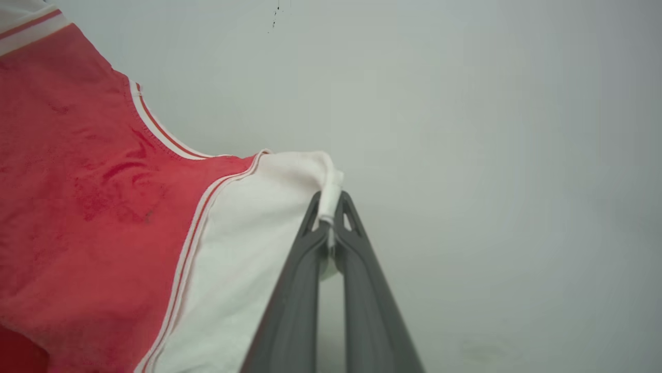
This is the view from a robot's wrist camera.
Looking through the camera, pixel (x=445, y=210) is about 0.457 m away.
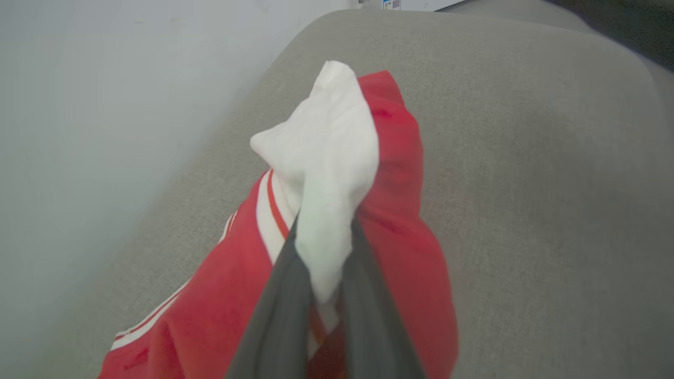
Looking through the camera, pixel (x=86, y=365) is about 0.201 m away.
